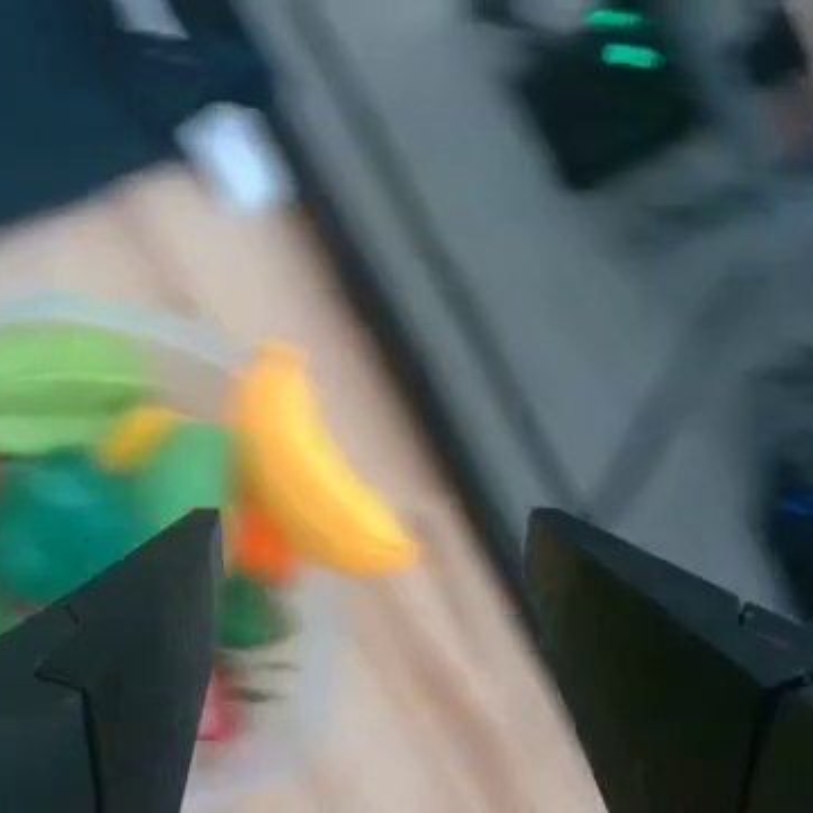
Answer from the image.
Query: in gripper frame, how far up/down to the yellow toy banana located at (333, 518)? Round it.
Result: It's 7 centimetres down.
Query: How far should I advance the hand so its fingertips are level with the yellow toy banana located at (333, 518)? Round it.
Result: Something like 13 centimetres.
